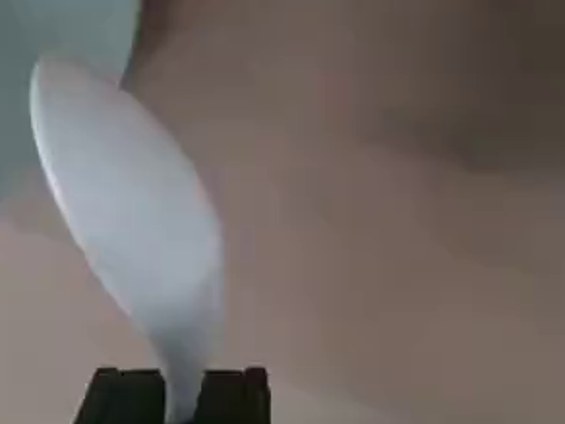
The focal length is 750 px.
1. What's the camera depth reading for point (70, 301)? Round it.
19 inches
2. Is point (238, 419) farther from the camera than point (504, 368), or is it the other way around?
point (504, 368)
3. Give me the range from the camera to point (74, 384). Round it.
22 inches
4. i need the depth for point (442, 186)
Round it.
12 inches
